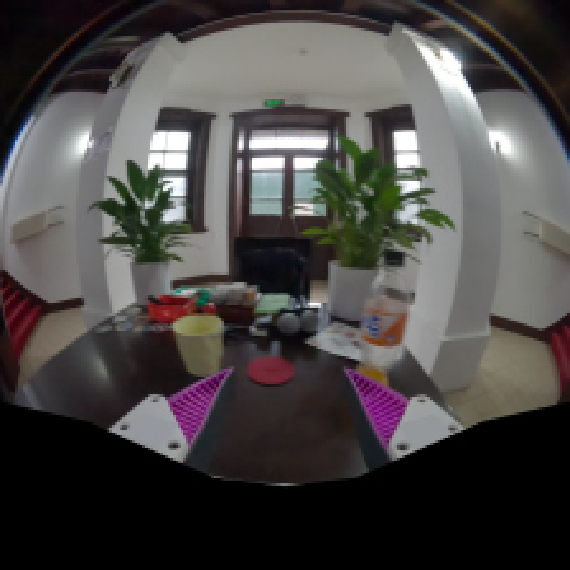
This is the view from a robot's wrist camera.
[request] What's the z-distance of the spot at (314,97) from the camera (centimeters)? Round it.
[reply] about 291cm
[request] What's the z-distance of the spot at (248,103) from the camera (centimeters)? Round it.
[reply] about 305cm
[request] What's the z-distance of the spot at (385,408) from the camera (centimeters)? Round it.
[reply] about 9cm
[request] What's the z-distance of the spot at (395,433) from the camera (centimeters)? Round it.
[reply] about 6cm
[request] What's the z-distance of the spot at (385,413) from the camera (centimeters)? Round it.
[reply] about 9cm
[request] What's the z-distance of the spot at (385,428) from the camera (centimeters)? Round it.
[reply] about 8cm
